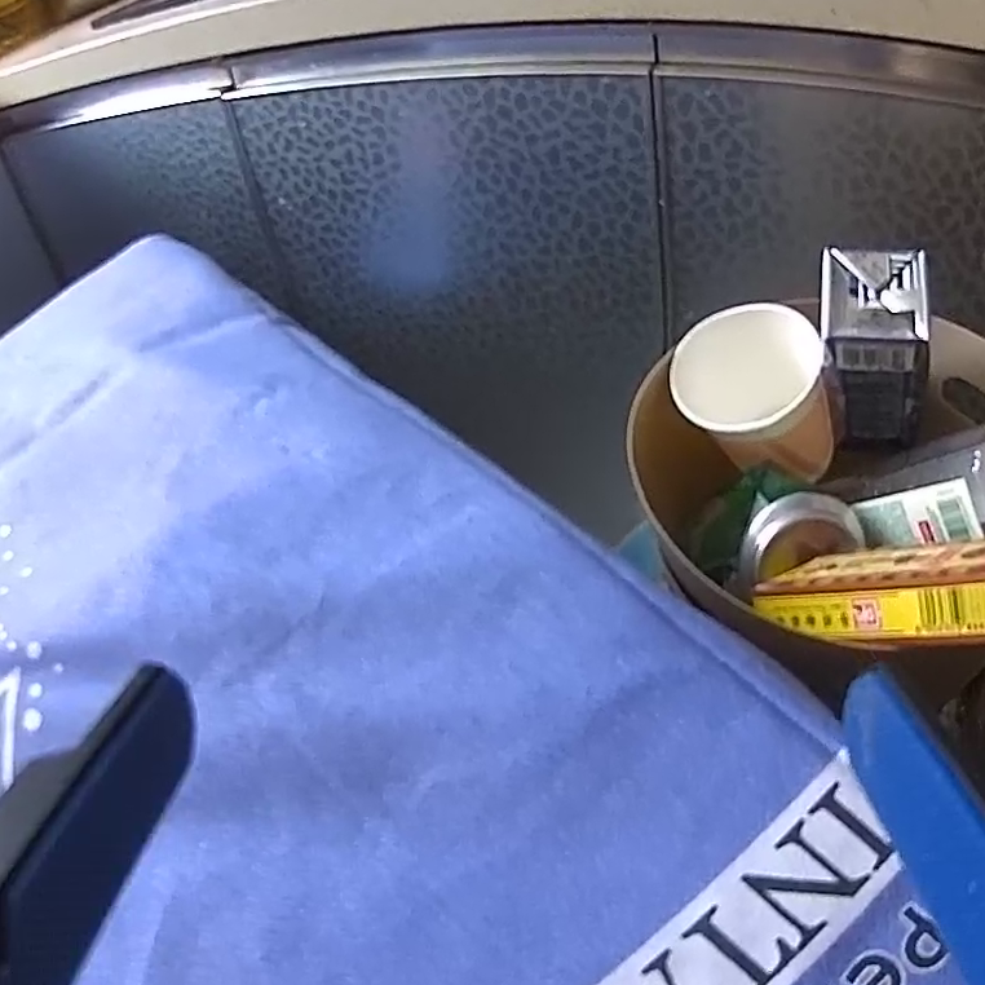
Which side edge, right or left, would the yellow box @ (930,600) leave the frame through if it took the shortest horizontal path out?
Right.
If a marble started at the grey carton @ (871,336) and rolled straight toward the left edge of the photo, would it cross the photo's centre line?
Yes.
If the blue cloth @ (272,627) were slid straight up to the top edge of the photo, would it still be in the left half?
Yes.
